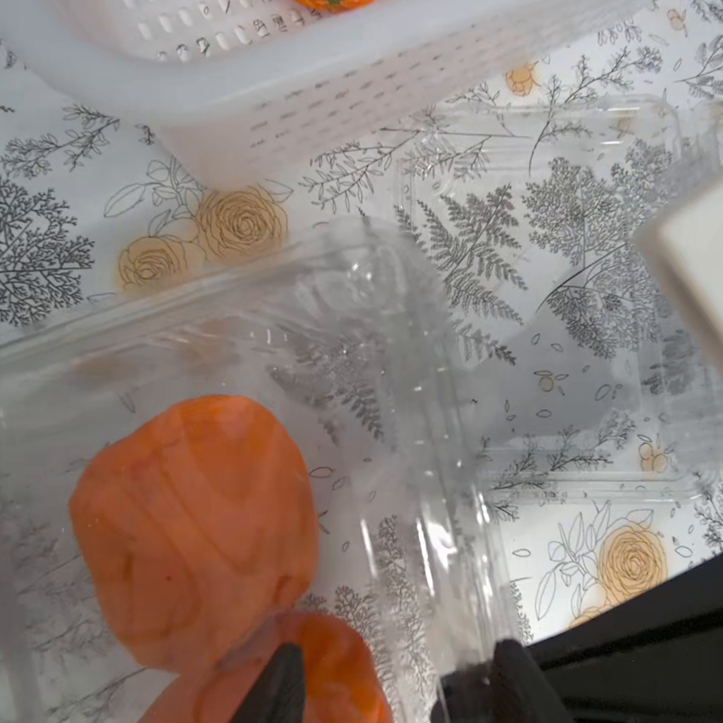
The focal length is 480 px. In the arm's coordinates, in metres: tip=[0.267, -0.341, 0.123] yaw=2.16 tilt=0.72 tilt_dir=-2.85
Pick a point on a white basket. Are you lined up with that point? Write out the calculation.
White basket: at (308, 76)
Going straight down, the gripper lands at: (327, 580)
Gap right in the picture ≈ -0.022 m
Gap up in the picture ≈ 0.124 m
Picture right, in the arm's axes = (cos(yaw), sin(yaw)) = (cos(2.16), sin(2.16)) = (-0.556, 0.831)
Picture up, in the arm's axes = (-sin(yaw), cos(yaw)) = (-0.831, -0.556)
Move = gap right × picture right + gap up × picture up = -0.022 × (-0.556, 0.831) + 0.124 × (-0.831, -0.556) = (-0.091, -0.087) m
Target = tip + move = (0.267, -0.341) + (-0.091, -0.087) = (0.176, -0.428) m
Length of the move = √((-0.091)² + (-0.087)²) = 0.126 m
Lined up (within 0.02 m)? 0.126 ≥ 0.02, so no
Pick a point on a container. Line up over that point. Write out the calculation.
Container: at (317, 332)
Going straight down, the gripper lands at: (327, 580)
Gap right in the picture ≈ -0.009 m
Gap up in the picture ≈ 0.098 m
Picture right, in the arm's axes = (cos(yaw), sin(yaw)) = (cos(2.16), sin(2.16)) = (-0.556, 0.831)
Picture up, in the arm's axes = (-sin(yaw), cos(yaw)) = (-0.831, -0.556)
Move = gap right × picture right + gap up × picture up = -0.009 × (-0.556, 0.831) + 0.098 × (-0.831, -0.556) = (-0.076, -0.062) m
Target = tip + move = (0.267, -0.341) + (-0.076, -0.062) = (0.191, -0.403) m
Length of the move = √((-0.076)² + (-0.062)²) = 0.098 m
Lined up already (within 0.02 m)? 0.098 ≥ 0.02, so no
